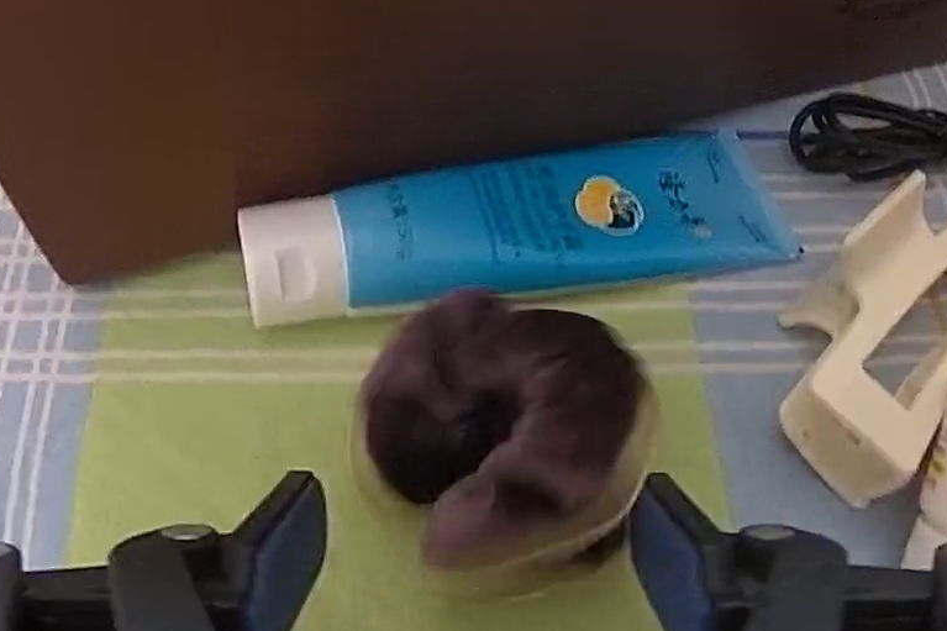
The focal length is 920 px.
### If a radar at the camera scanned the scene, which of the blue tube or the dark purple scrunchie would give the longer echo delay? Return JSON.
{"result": "the blue tube"}

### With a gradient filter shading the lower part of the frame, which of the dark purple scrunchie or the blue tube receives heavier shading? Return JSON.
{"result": "the dark purple scrunchie"}

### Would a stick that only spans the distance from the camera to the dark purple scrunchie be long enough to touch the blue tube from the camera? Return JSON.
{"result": "no"}

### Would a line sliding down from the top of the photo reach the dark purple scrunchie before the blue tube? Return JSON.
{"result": "no"}

